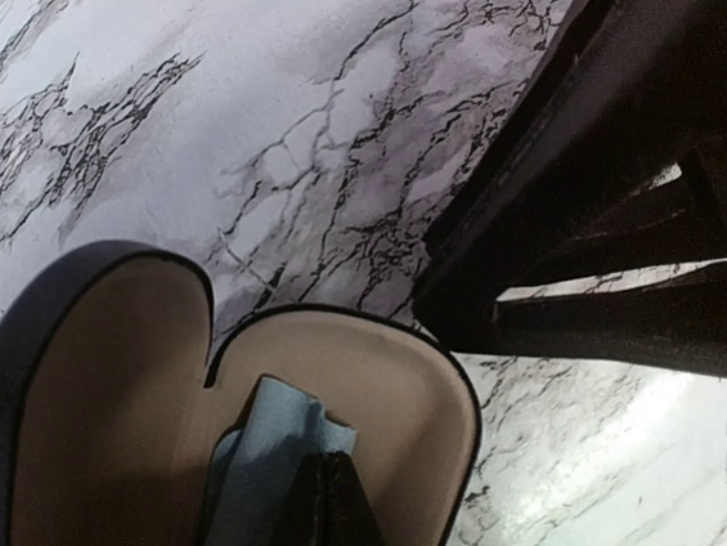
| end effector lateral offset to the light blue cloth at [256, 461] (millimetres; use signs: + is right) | -16 |
